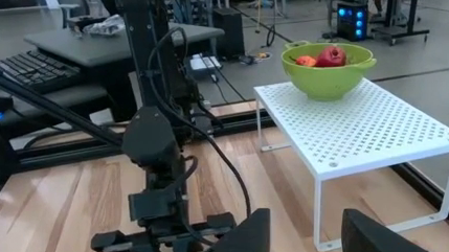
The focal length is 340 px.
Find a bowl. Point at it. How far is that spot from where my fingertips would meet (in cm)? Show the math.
Where the fingertips would meet: at (309, 221), depth ~ 10.9 cm
Bowl: at (323, 83), depth ~ 52.9 cm
Ahead = object depth - fingertip depth = 52.9 - 10.9 = 42.0 cm
Right of the fingertips ~ 6.3 cm
Down from the fingertips ~ -14.4 cm
Distance = sqrt(ahead**2 + right**2 + down**2) = sqrt(42.0**2 + 6.3**2 + (-14.4)**2) = 44.8 cm
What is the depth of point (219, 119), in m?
0.811
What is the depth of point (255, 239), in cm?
8.0
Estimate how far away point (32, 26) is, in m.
4.310
